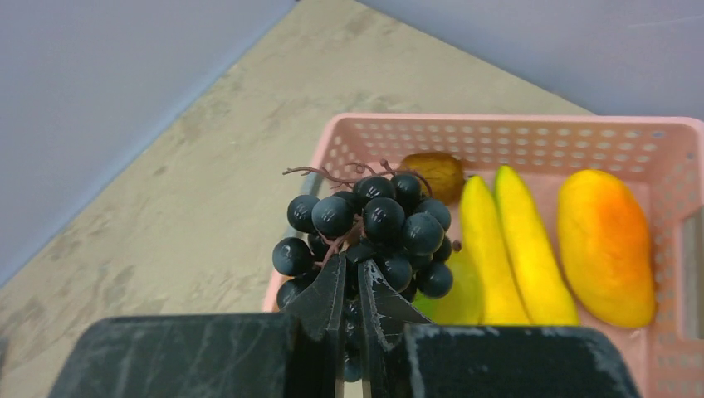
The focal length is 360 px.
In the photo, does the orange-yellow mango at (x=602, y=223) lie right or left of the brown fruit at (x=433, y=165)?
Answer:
right
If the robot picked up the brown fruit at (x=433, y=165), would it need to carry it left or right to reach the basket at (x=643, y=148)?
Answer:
right
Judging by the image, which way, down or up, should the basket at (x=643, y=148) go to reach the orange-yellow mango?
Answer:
down
